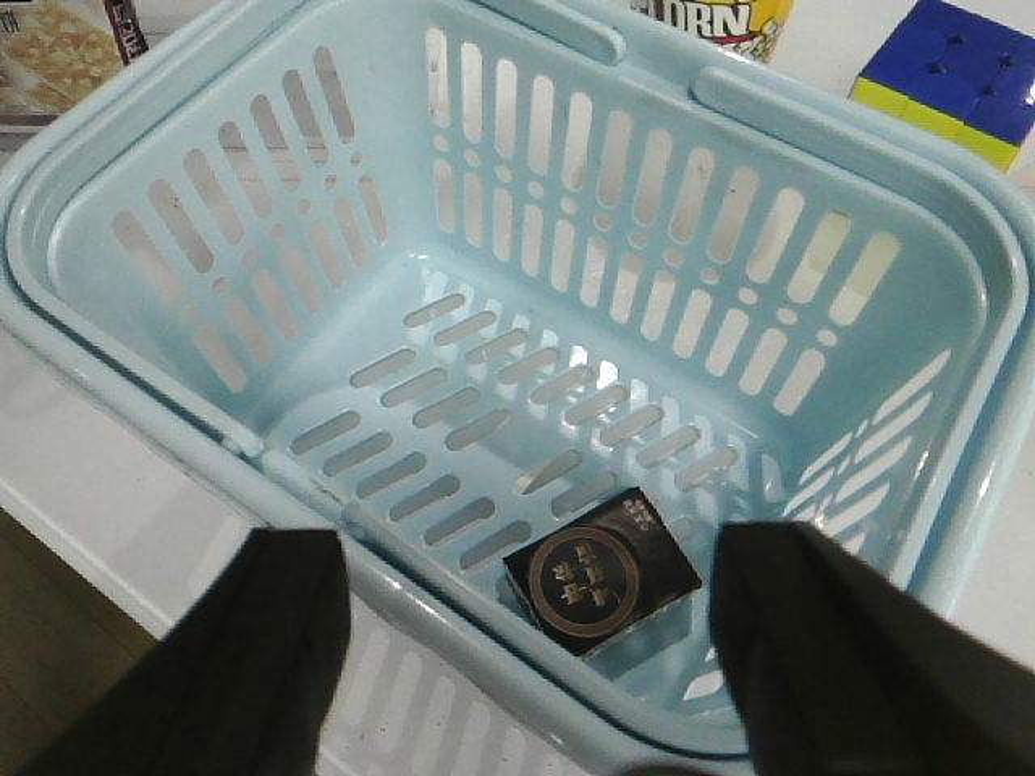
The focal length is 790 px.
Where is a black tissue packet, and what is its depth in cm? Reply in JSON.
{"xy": [612, 566], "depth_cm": 35.7}
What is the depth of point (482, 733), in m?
0.36
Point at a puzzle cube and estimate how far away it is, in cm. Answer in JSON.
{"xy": [954, 71], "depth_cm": 42.9}
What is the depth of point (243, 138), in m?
0.33
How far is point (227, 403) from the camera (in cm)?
40.1
